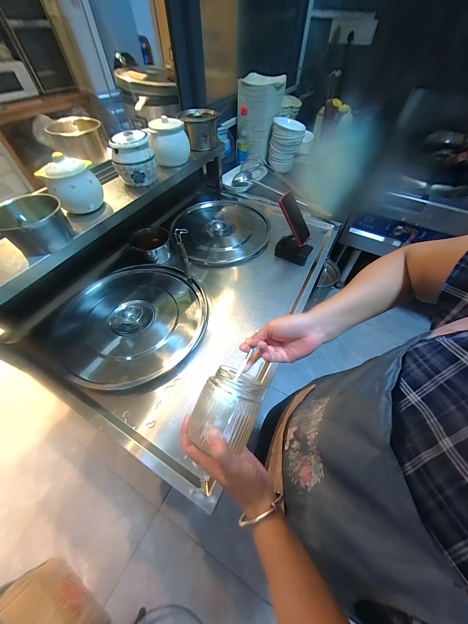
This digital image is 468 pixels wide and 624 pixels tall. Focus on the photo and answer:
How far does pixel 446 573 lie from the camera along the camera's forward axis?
0.12 m

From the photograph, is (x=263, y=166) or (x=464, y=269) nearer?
(x=464, y=269)

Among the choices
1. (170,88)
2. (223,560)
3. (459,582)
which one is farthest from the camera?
(223,560)

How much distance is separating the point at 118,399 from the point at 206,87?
1.21m

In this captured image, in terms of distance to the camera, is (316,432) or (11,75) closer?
(316,432)

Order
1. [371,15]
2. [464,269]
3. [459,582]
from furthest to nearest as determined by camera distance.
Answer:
[371,15]
[464,269]
[459,582]

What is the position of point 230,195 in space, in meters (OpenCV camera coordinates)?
(-0.014, -0.521, 0.965)

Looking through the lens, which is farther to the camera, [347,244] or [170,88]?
[347,244]

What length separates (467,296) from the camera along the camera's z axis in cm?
20.5

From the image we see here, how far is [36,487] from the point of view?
0.97 m

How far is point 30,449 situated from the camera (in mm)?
1049

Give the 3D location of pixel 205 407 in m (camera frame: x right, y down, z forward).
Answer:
(-0.036, 0.119, 0.267)

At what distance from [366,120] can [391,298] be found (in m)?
1.31

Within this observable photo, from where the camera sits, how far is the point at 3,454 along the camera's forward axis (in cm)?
103.4

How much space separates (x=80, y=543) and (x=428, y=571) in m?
1.31

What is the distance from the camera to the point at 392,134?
3.928ft

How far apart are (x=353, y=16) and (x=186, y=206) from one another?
45.55 inches

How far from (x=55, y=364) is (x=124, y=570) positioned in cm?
94.1

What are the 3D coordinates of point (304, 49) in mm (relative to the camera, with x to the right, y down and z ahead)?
(359, -1332, 1092)

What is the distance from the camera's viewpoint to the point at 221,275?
2.349ft

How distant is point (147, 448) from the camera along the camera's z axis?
43.4cm

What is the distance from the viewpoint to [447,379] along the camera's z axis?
161 millimetres

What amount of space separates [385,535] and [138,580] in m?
1.18
